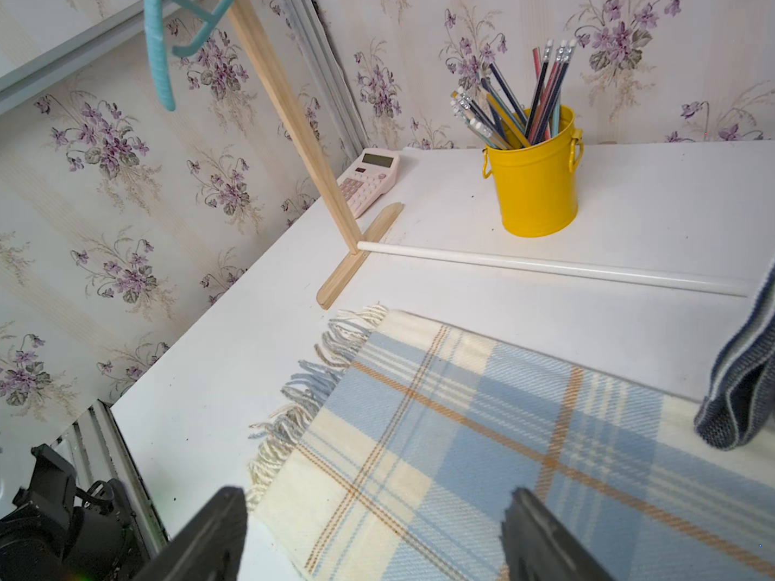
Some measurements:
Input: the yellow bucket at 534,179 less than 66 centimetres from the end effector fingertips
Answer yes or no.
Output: Yes.
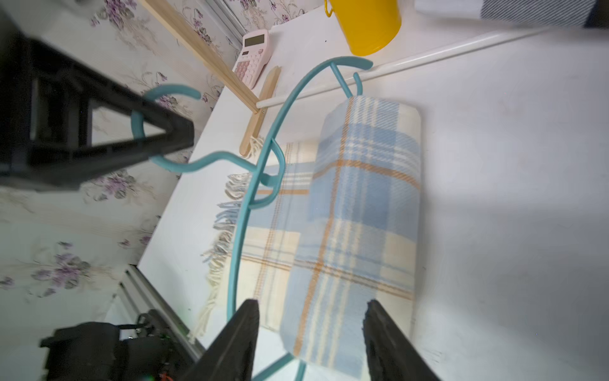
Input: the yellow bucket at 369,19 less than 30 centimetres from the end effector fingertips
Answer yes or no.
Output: No.
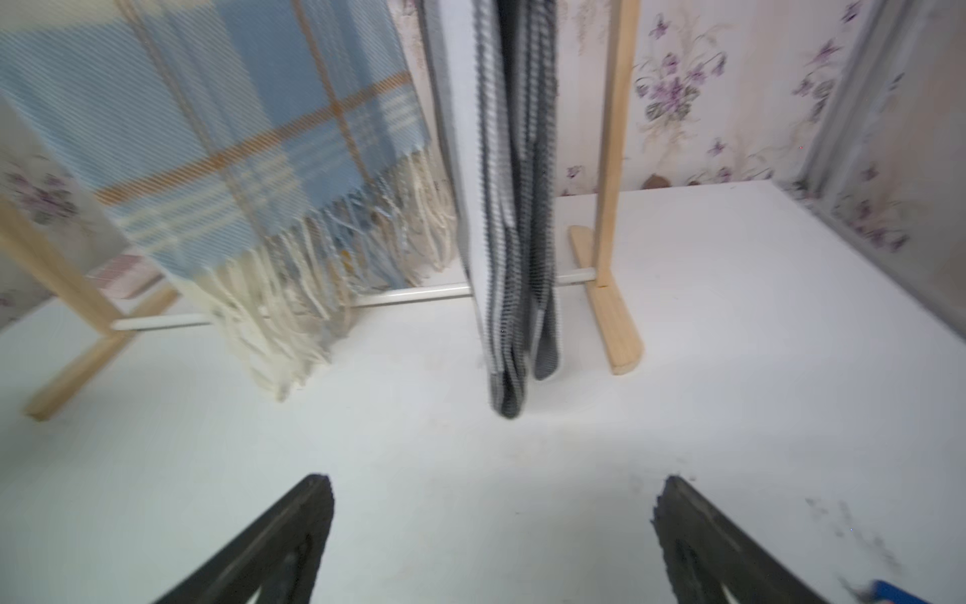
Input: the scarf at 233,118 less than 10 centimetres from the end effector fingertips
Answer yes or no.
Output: No.
